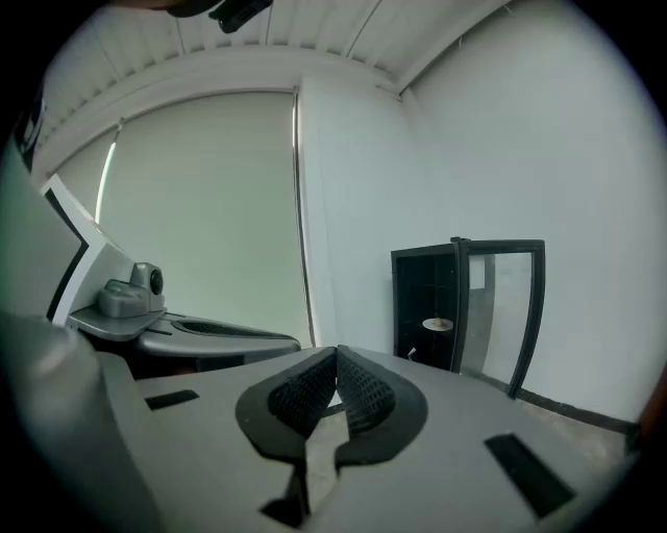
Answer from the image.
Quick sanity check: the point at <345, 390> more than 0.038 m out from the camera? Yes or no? Yes.
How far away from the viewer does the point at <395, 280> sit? Roughly 0.782 m.
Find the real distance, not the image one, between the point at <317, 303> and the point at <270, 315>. Roughly 0.292 m.
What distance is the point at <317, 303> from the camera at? Roughly 0.837 m.
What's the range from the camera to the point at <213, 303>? Roughly 0.753 m.
